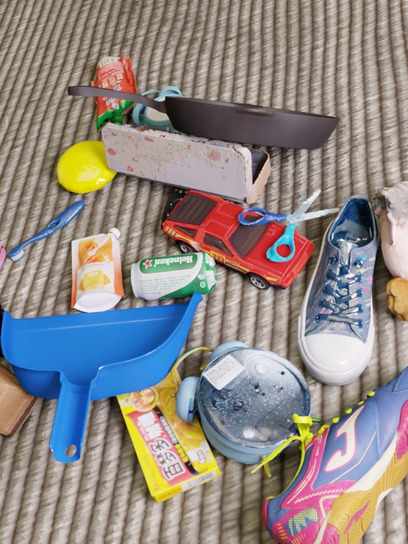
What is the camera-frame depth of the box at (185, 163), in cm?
94.3
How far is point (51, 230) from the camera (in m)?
0.962
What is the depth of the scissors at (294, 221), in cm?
85.0
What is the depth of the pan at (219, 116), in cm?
91.2
